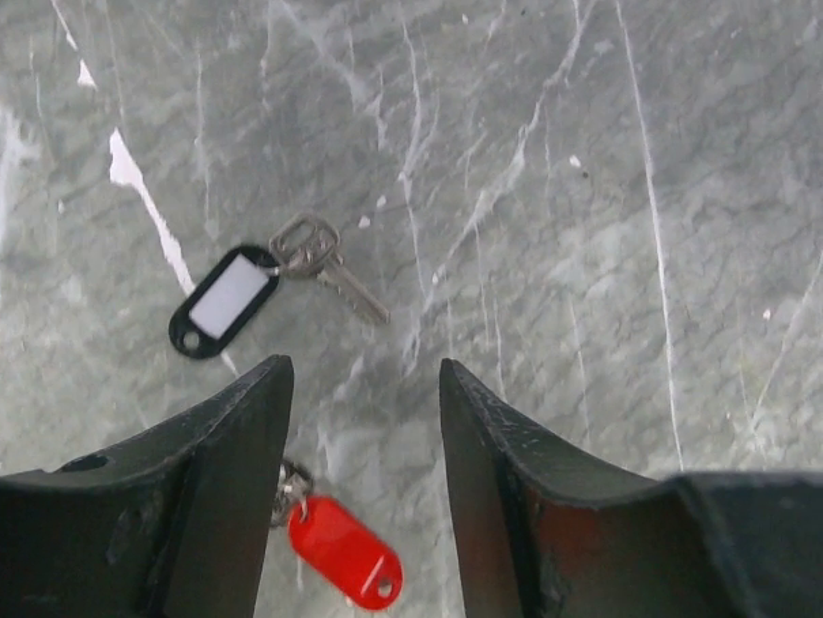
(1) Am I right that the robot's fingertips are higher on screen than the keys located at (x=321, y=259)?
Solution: No.
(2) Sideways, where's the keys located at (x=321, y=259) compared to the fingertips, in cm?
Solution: Left 2.7cm.
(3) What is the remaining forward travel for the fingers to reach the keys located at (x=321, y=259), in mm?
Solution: 62mm.
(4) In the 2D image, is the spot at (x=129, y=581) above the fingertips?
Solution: No.
